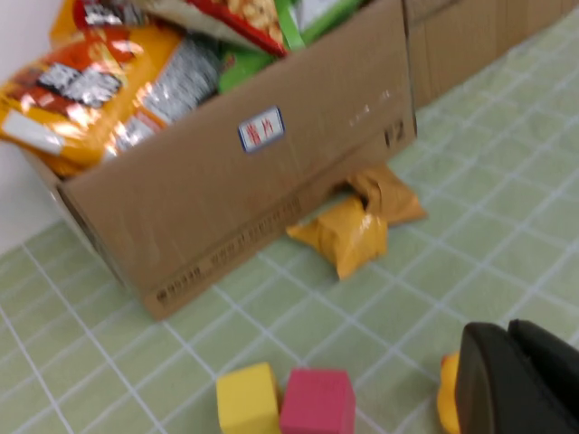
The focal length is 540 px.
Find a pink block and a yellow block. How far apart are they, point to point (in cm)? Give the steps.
Pink block: at (320, 398), depth ~ 32.8 cm
Yellow block: at (248, 407), depth ~ 33.5 cm
Offset across the image ~ 4.4 cm
Depth offset = 33.5 - 32.8 = 0.7 cm
Straight-line distance = sqrt(offset across the image**2 + depth offset**2) = sqrt(4.4**2 + 0.7**2) = 4.5 cm
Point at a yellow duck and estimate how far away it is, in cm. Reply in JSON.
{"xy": [449, 372], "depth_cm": 32.5}
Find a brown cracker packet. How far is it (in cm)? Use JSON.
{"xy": [348, 235], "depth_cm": 43.9}
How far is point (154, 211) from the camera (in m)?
0.39
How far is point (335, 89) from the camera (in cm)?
44.0
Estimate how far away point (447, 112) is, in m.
0.58
